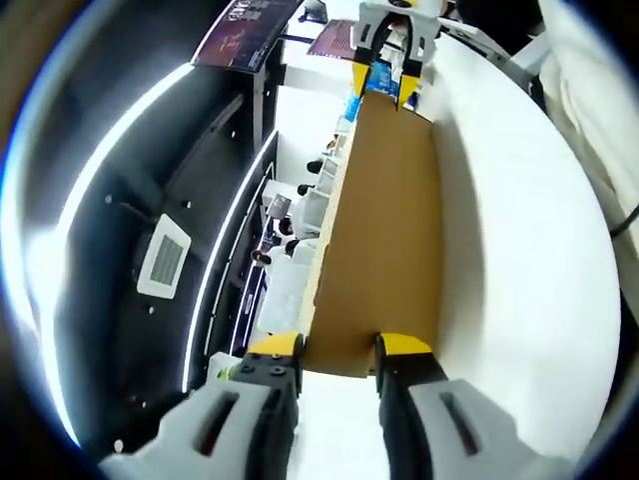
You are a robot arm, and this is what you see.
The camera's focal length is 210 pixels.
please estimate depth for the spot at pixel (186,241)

around 247.3 centimetres

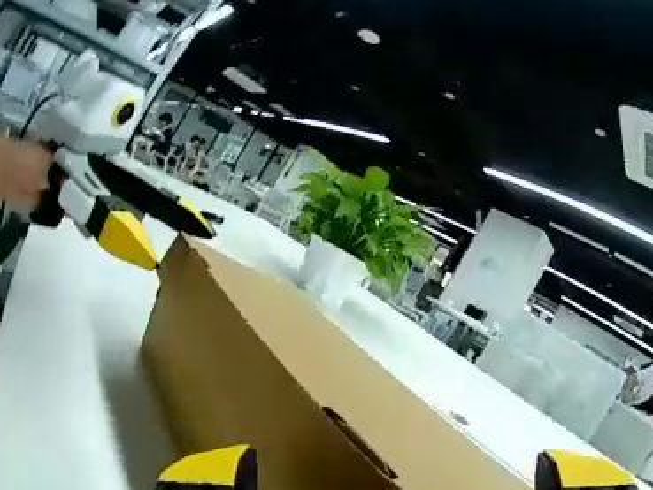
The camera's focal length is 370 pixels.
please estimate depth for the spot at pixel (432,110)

around 389.3 centimetres

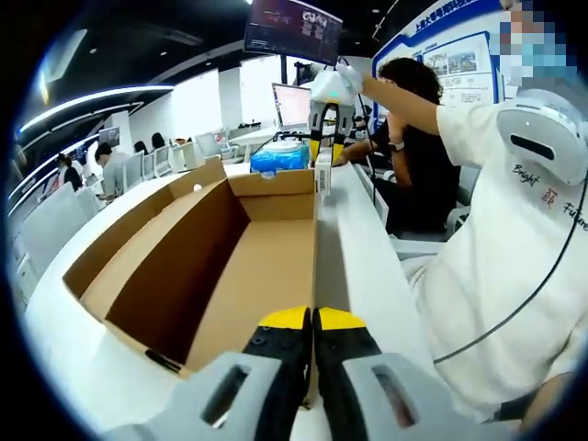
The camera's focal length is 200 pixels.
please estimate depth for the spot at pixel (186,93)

around 355.8 centimetres

